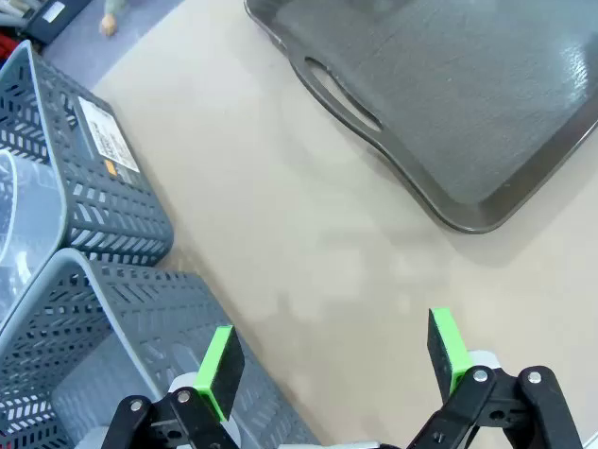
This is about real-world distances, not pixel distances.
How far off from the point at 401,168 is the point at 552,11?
241 mm

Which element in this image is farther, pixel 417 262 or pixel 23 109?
pixel 23 109

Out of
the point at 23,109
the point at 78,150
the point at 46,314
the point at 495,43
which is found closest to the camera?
the point at 46,314

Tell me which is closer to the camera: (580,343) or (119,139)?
(580,343)

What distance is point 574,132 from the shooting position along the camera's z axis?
19.3cm

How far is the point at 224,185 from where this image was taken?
10.78 inches

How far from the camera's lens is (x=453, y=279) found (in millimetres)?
224

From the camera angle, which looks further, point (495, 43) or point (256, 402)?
point (495, 43)

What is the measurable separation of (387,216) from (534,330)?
14.3 cm

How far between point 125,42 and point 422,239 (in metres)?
2.03

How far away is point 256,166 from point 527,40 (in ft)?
0.86

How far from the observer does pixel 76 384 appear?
11.32 inches

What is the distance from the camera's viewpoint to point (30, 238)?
201mm

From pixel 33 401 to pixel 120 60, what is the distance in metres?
0.41

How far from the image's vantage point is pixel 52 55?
181.0 centimetres

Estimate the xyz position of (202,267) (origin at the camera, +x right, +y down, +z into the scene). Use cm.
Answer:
(-7.9, 3.4, 27.1)

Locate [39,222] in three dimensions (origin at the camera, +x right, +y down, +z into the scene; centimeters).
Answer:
(-19.7, -0.2, 20.8)

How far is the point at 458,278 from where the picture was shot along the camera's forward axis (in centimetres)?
22.3

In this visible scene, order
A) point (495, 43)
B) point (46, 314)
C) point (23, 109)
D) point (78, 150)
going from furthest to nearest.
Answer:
point (23, 109) → point (495, 43) → point (78, 150) → point (46, 314)

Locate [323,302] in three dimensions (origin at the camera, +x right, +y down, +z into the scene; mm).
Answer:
(18, 57, 244)

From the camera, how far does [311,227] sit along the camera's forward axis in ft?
0.83

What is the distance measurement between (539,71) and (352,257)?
224 mm

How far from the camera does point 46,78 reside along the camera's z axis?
206 millimetres
